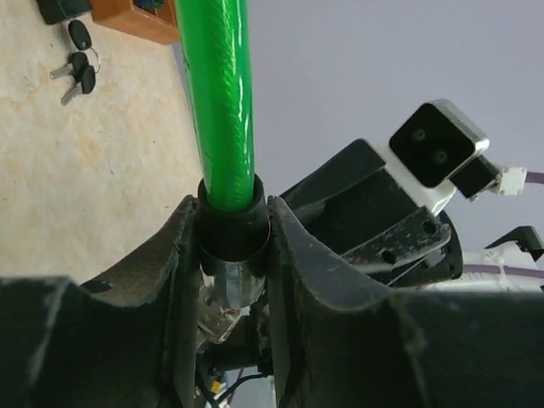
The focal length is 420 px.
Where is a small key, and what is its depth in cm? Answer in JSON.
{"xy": [79, 33], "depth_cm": 39.0}
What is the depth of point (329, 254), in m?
0.09
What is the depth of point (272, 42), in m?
0.79
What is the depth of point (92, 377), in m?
0.05
